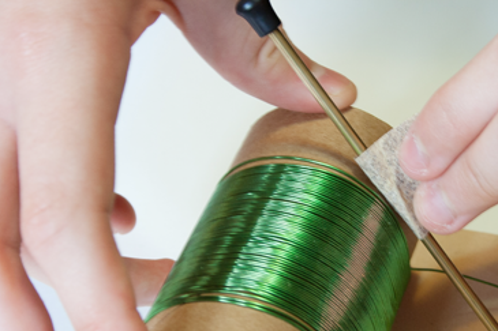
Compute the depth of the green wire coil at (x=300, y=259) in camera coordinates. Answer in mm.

218

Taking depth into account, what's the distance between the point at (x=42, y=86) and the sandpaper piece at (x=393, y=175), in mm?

76

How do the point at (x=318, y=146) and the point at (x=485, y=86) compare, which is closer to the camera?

point at (x=485, y=86)

